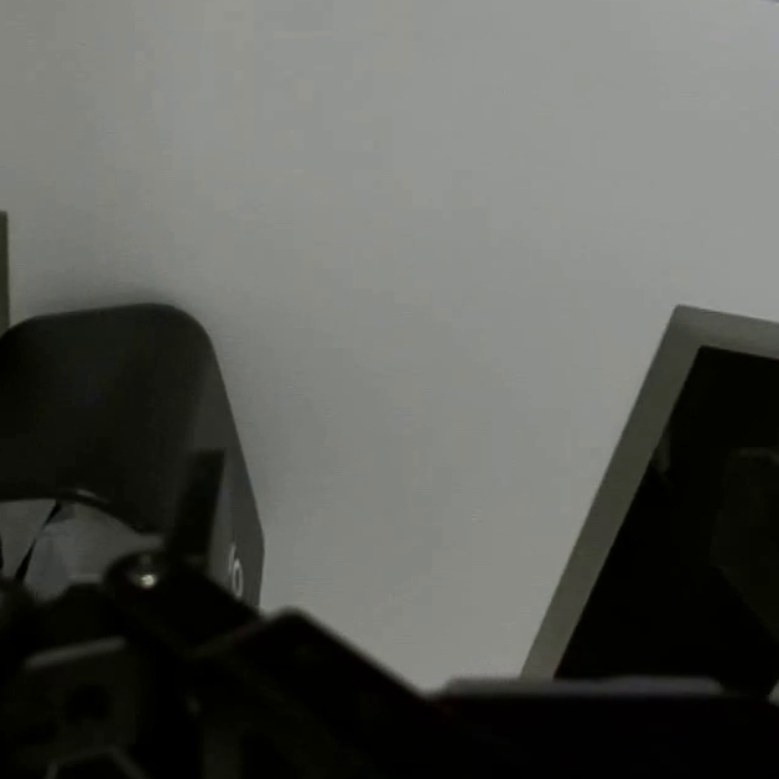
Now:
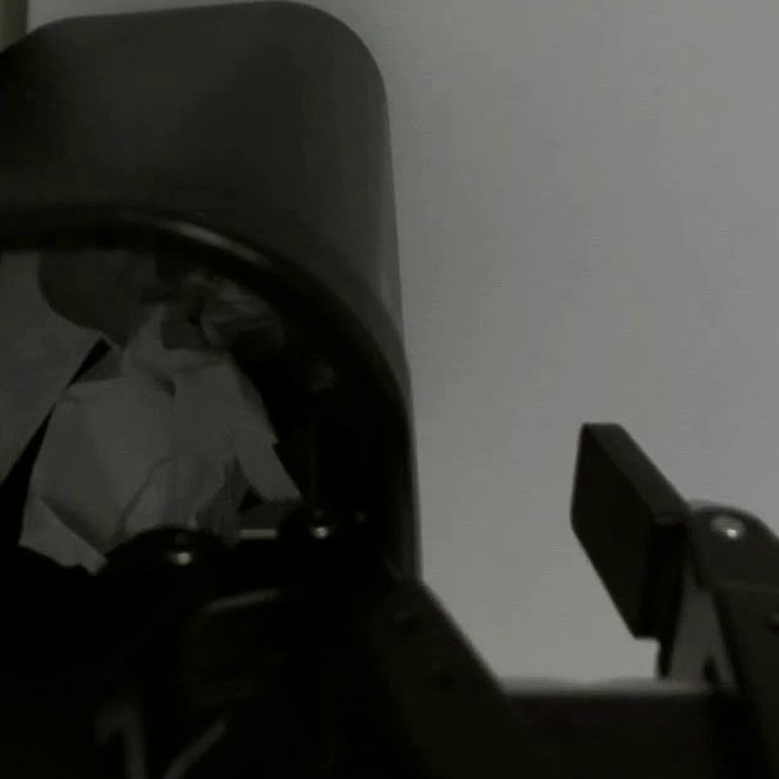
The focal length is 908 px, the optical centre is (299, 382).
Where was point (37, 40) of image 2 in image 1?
[15, 337]
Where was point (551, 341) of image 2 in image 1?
[345, 471]
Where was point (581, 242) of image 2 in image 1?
[349, 414]
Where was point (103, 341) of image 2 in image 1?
[61, 500]
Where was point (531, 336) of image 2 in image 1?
[333, 469]
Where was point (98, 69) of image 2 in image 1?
[47, 376]
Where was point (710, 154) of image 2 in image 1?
[410, 364]
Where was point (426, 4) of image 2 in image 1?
[235, 295]
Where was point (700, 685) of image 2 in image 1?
on the gripper
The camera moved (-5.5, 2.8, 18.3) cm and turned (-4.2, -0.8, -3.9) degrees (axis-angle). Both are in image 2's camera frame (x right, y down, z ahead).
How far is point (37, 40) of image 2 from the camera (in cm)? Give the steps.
Match in image 1: (15, 337)
Lens distortion: small
Without the rotation = (15, 337) rotated by (4.2, 0.8, 3.9) degrees = (33, 251)
Shift in y = 251 − 40 = 211 px
Pixels from centre = 251 − 382 = -131 px
Depth = (focal length × move down − pixels from centre × move ahead) ÷ shift = (908 × 2.8 − (-131) × 18.3) ÷ 211 = (2542.4 − (-2397.3)) ÷ 211 = 4939.7 ÷ 211 = 23.4 cm
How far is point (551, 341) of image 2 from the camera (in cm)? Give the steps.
Match in image 1: (345, 471)
Lens distortion: small
Without the rotation = (345, 471) rotated by (4.2, 0.8, 3.9) degrees = (354, 408)
Shift in x = 354 − 551 = -197 px
Pixels from centre = 354 − 299 = 55 px
Depth = (focal length × move right − pixels from centre × move ahead) ÷ shift = (908 × (-5.5) − 55 × 18.3) ÷ (-197) = (-4994 − 1006.5) ÷ (-197) = -6000.5 ÷ (-197) = 30.5 cm
